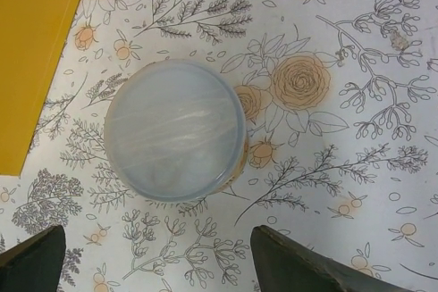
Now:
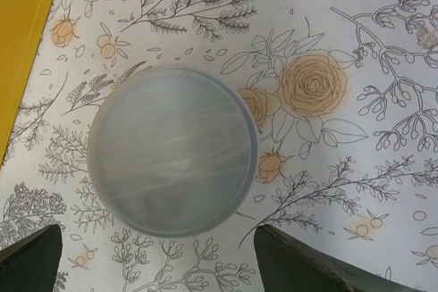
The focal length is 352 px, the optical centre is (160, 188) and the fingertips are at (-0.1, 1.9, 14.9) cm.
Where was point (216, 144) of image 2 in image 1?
[210, 123]
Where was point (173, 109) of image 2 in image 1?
[176, 95]
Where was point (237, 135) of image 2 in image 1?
[227, 115]
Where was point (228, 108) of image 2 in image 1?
[220, 93]
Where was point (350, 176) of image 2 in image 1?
[333, 161]
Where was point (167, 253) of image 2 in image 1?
[171, 230]
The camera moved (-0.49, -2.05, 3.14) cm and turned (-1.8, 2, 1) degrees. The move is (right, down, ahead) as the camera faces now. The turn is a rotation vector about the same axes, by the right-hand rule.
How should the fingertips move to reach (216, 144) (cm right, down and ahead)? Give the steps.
Same point in image 1: (210, 123)
Lens distortion: small
Corrected for the turn = (210, 123) rotated by (1.8, -2, -1) degrees = (197, 111)
Shift in y = 111 - 144 = -33 px
Pixels from centre = 111 - 188 = -77 px
Depth = (focal length * move down - pixels from centre * move ahead) / shift = (352 * (-2.05) - (-77) * 3.14) / (-33) = (-721.6 - (-241.78)) / (-33) = -479.82 / (-33) = 14.5 cm
Right of the camera = (x - centre x) * depth / focal length = (216 - 160) * 14.5 / 352 = 2.3 cm
Down from the camera = (y - centre y) * depth / focal length = (144 - 188) * 14.5 / 352 = -1.8 cm
From the fingertips = (right, down, depth) - fingertips = (2.3, -1.8, 14.5) - (-0.1, 1.9, 14.9) = (2.4, -3.7, -0.4) cm
Would closing now pinch that exact spot? no
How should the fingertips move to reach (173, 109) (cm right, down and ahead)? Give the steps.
Same point in image 1: (176, 95)
Lens distortion: small
Corrected for the turn = (176, 95) rotated by (1.8, -2, -1) degrees = (162, 83)
Shift in y = 83 - 109 = -26 px
Pixels from centre = 83 - 188 = -105 px
Depth = (focal length * move down - pixels from centre * move ahead) / shift = (352 * (-2.05) - (-105) * 3.14) / (-26) = (-721.6 - (-329.7)) / (-26) = -391.9 / (-26) = 15.1 cm
Right of the camera = (x - centre x) * depth / focal length = (173 - 160) * 15.1 / 352 = 0.6 cm
Down from the camera = (y - centre y) * depth / focal length = (109 - 188) * 15.1 / 352 = -3.4 cm
From the fingertips = (right, down, depth) - fingertips = (0.6, -3.4, 15.1) - (-0.1, 1.9, 14.9) = (0.7, -5.3, 0.2) cm
Would closing now pinch that exact spot? no
